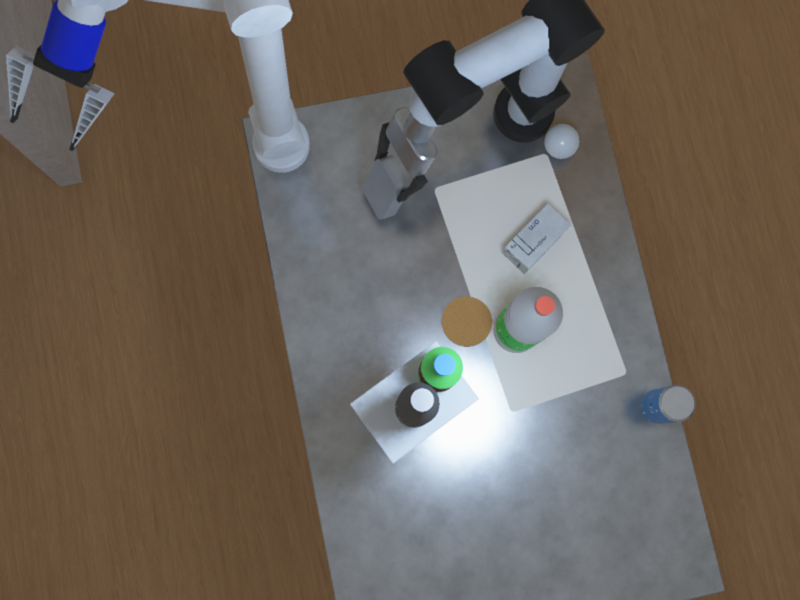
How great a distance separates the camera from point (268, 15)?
1.26m

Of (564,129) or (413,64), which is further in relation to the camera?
(564,129)

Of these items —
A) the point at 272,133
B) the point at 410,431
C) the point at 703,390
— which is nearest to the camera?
the point at 410,431

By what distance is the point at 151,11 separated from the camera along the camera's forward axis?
114.90 inches

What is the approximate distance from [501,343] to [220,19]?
1.61 meters

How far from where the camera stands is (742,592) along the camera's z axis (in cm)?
270.7

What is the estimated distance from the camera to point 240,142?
2.86m

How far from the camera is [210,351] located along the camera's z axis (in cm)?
276.4

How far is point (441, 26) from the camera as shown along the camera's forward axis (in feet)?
9.65

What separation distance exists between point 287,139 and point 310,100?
1179 mm

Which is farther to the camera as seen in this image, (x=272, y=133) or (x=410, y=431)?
(x=272, y=133)

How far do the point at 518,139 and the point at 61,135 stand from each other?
1420 millimetres

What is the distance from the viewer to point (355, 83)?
114.33 inches

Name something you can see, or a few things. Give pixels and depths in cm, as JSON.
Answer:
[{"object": "can", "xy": [668, 404], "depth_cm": 172.6}, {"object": "box", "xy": [535, 238], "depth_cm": 183.4}]

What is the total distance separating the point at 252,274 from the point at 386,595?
1.26m

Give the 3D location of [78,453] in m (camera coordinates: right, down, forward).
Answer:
(-0.893, 0.426, 2.707)

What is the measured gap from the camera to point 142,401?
273.5cm

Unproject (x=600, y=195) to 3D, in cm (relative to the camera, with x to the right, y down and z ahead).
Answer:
(39.3, -20.5, 190.9)
